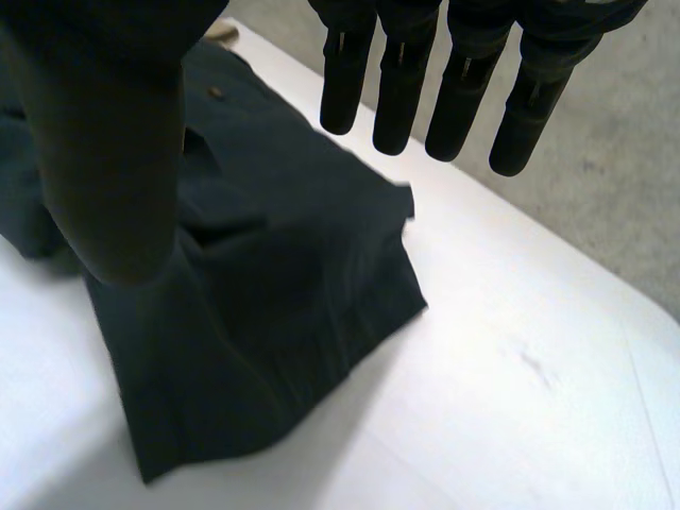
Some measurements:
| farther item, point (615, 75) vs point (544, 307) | point (615, 75) |
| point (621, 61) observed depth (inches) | 21.3 |
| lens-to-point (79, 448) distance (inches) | 6.0 |
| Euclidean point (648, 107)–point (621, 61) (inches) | 2.8 |
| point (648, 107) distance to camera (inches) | 21.5 |
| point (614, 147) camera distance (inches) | 22.8 |
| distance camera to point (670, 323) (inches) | 23.4 |
